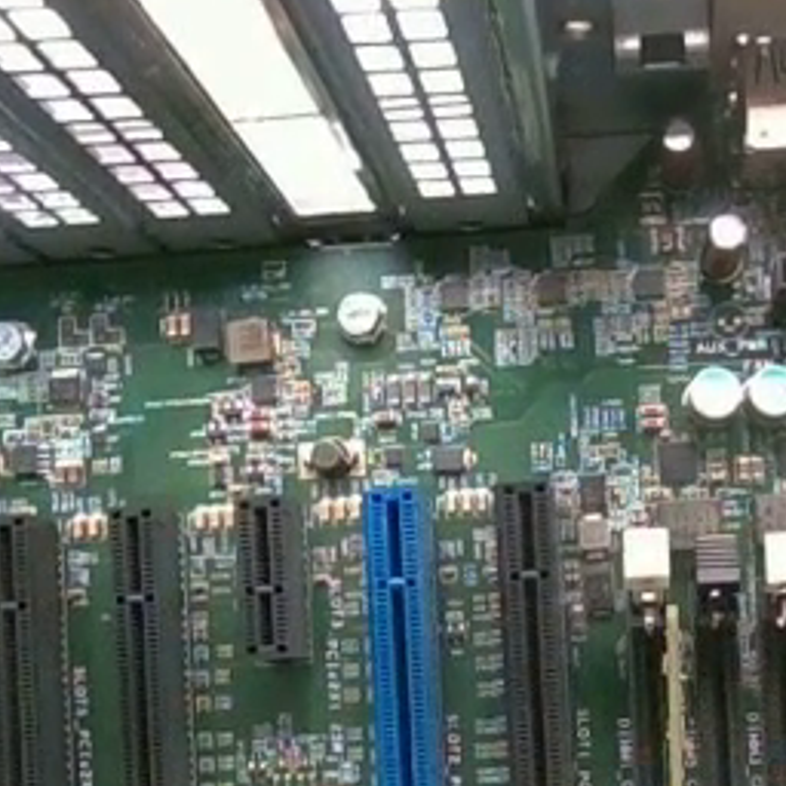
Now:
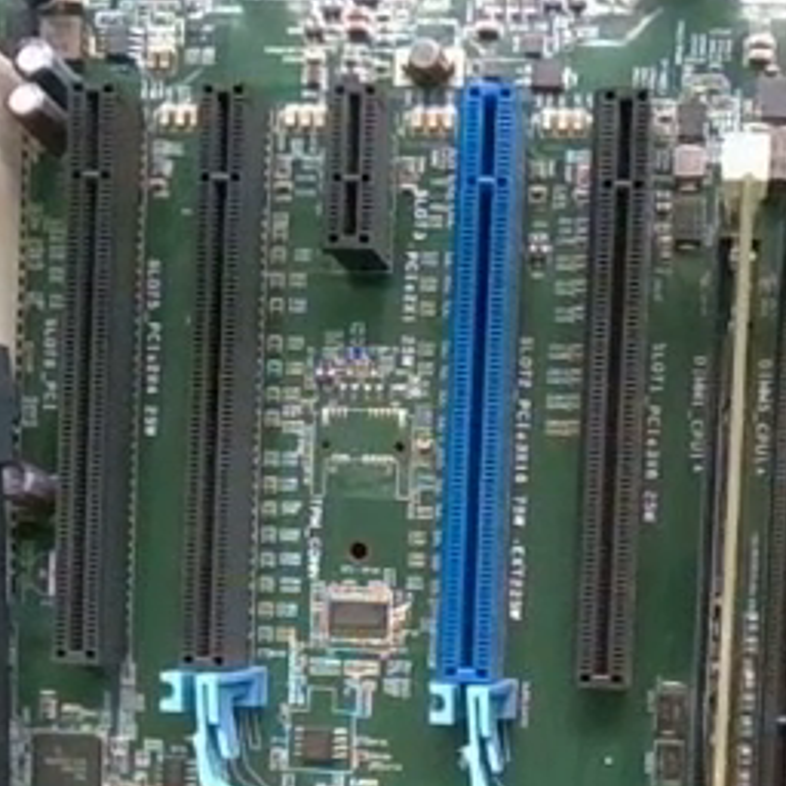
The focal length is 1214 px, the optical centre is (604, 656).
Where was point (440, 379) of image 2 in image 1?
[371, 763]
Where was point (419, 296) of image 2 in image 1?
[342, 683]
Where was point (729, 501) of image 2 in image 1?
out of view
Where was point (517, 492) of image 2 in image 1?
out of view
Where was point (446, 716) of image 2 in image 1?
out of view
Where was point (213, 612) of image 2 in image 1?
out of view
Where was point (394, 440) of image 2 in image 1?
out of view
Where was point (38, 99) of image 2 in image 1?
out of view
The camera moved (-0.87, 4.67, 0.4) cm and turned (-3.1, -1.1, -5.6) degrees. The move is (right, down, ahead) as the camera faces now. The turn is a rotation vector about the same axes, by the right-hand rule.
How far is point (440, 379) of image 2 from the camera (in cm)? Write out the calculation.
In image 1: (371, 763)
Lens distortion: small
Without the rotation = (371, 763) rotated by (3.1, 1.1, 5.6) degrees = (390, 675)
Parallax in y = 675 − 379 = 296 px
Pixels from centre = 675 − 656 = 19 px
Depth = (focal length × move down − pixels from centre × move ahead) / parallax = (1214 × 4.67 − 19 × 0.4) / 296 = (5669.38 − 7.6) / 296 = 5661.78 / 296 = 19.1 cm
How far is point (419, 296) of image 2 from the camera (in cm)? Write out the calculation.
In image 1: (342, 683)
Lens distortion: small
Without the rotation = (342, 683) rotated by (3.1, 1.1, 5.6) degrees = (368, 593)
Parallax in y = 593 − 296 = 297 px
Pixels from centre = 593 − 656 = -63 px
Depth = (focal length × move down − pixels from centre × move ahead) / parallax = (1214 × 4.67 − (-63) × 0.4) / 297 = (5669.38 − (-25.2)) / 297 = 5694.58 / 297 = 19.2 cm
